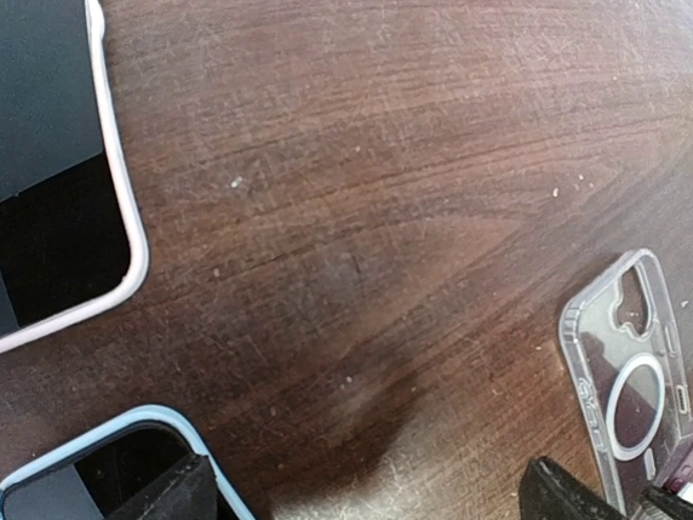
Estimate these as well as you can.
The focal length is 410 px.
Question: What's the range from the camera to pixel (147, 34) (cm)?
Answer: About 12.0 cm.

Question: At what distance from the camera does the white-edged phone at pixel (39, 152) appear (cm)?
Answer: About 9.5 cm.

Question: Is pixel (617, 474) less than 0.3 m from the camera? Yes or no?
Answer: Yes.

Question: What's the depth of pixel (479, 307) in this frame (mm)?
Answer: About 141 mm.

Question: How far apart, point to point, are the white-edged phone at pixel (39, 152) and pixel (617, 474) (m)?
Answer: About 0.273 m.

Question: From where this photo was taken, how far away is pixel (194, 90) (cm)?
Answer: About 12.3 cm.

